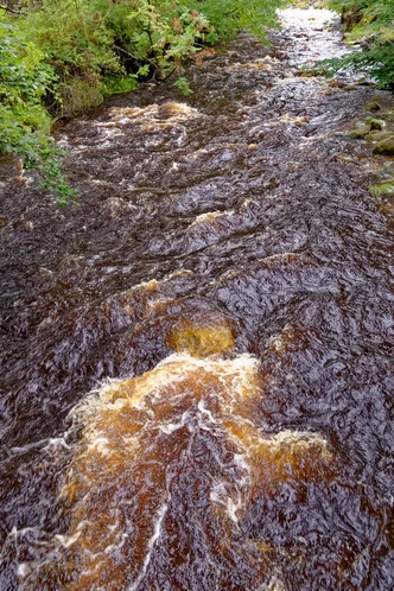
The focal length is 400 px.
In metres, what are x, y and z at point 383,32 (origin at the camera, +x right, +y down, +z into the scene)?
(6.83, -9.61, 14.42)

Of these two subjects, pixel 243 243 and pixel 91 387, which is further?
pixel 243 243

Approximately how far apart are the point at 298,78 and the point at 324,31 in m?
10.7

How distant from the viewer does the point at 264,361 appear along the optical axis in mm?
4259

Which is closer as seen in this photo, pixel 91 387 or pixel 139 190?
pixel 91 387

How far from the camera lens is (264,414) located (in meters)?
3.81

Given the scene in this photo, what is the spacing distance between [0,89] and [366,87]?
1133 centimetres

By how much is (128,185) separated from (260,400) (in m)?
5.65

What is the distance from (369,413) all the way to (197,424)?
5.25 ft

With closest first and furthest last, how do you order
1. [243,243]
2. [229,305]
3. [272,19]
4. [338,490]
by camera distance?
[338,490], [229,305], [243,243], [272,19]

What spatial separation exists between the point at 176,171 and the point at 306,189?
2824 millimetres

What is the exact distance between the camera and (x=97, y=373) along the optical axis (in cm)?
433

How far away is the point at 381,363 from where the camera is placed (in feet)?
13.6

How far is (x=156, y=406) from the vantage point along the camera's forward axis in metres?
3.90

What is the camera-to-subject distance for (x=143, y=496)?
3.25 m

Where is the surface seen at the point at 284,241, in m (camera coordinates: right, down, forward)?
(1.29, -0.80, 5.92)

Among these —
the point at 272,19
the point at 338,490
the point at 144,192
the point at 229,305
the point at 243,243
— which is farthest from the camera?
the point at 272,19

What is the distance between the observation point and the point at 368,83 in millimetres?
12007

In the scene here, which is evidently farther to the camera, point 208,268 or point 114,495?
point 208,268

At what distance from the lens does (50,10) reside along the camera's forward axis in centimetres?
1134

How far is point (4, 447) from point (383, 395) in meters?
3.61

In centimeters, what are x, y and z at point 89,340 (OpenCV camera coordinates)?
(-127, 52, 470)

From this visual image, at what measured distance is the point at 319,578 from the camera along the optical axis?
281 cm
